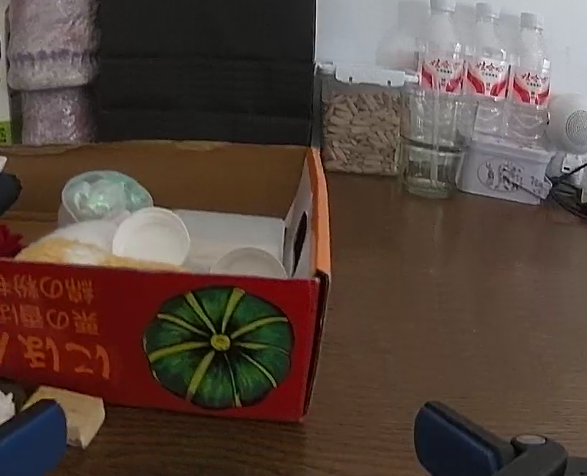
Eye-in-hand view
- Say the depth of the spot at 428,47.
- 0.634 m
- How long would a straight line from the spot at 281,376 to the spot at 484,57 be?
- 0.565 m
- Estimate the extra distance from the camera to the spot at 484,57 compared with the spot at 281,376.
- 0.418 m
